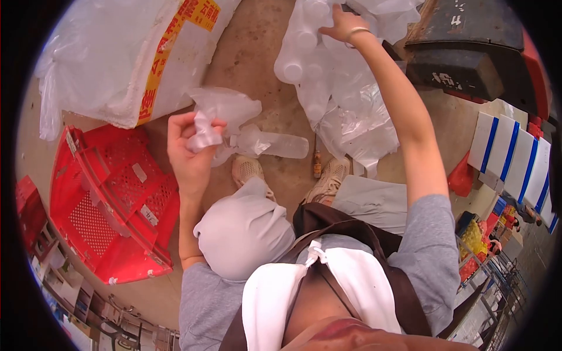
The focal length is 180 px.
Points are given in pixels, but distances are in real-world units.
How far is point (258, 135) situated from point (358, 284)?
42.3cm

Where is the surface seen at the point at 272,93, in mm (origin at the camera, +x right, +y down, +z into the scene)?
(-51, -229, 490)

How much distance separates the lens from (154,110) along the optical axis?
0.221 metres

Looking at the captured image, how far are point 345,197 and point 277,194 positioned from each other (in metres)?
0.257

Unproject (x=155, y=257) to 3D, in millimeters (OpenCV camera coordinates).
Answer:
(-293, 185, 276)

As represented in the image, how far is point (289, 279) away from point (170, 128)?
219 millimetres

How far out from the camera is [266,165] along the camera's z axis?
1.922 feet

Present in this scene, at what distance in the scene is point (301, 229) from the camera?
1.207ft

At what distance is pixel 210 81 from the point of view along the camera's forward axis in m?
0.428

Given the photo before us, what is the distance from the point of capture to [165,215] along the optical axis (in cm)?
39.2

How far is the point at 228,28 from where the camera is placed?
36.2 centimetres

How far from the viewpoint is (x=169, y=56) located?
0.186m

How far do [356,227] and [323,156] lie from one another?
15.19 inches

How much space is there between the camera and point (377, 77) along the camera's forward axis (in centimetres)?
24.2

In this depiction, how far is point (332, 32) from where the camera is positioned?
9.96 inches

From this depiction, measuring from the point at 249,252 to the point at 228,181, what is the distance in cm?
41.4

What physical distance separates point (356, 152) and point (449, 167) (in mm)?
690

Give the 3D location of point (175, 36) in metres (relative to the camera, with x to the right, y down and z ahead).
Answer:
(-0.166, -0.197, 0.162)
